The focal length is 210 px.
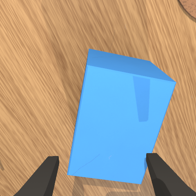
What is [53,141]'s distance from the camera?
228mm

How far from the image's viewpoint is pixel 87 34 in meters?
0.19

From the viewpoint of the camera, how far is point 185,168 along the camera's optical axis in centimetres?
24.6

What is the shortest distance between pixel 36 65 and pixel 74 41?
43 mm

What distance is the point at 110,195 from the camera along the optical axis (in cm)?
25.9

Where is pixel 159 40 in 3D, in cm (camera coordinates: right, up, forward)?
(5.7, 5.3, 19.1)

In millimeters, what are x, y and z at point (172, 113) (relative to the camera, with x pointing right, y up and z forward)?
(79, -16, 219)

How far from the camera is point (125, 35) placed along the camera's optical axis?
0.19 m

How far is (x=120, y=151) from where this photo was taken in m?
0.15

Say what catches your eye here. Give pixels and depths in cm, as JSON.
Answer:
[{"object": "block", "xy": [118, 117], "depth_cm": 14.0}]

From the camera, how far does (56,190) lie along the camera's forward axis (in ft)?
0.83

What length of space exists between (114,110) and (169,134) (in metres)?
0.12

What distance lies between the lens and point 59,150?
23.2cm
